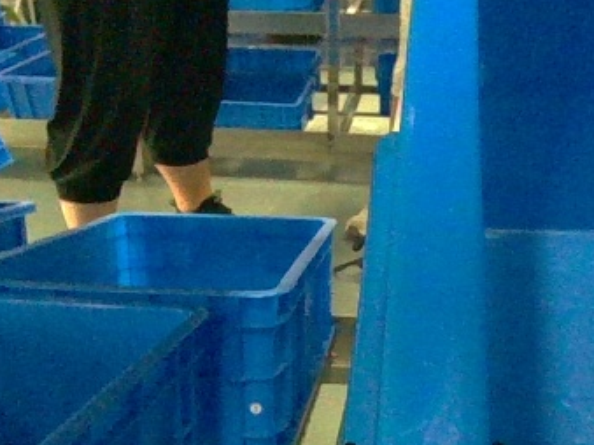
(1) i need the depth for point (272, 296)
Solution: about 62.4 cm
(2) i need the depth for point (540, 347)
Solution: about 27.2 cm
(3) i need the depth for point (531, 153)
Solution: about 28.7 cm
